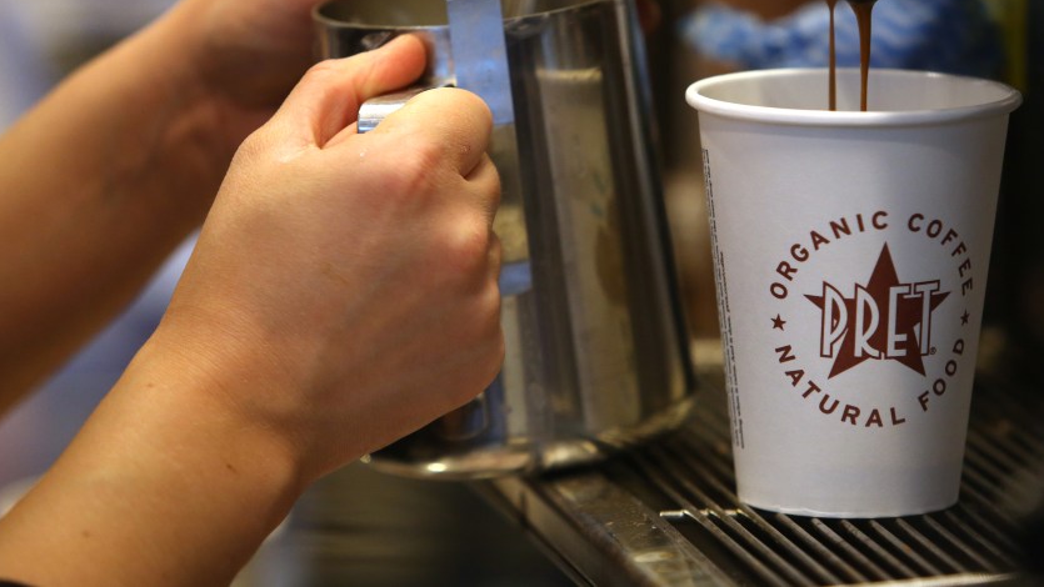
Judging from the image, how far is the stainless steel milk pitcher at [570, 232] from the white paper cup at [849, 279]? 8.8 cm.
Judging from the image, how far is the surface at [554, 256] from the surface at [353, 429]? 8.5 cm.
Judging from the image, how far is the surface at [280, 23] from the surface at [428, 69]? 14.7 cm.
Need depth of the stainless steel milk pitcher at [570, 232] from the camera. 60.1 cm.
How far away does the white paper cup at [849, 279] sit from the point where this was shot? 55.5 cm.
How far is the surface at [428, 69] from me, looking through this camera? 58.2 cm.
